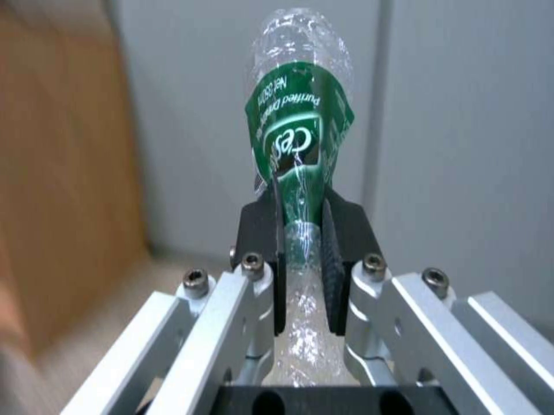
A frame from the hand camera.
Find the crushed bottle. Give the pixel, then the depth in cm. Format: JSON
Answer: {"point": [300, 132], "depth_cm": 12}
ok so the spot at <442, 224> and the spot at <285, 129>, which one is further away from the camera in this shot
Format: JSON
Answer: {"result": "spot at <442, 224>"}
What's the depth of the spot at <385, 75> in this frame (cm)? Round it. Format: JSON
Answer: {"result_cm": 48}
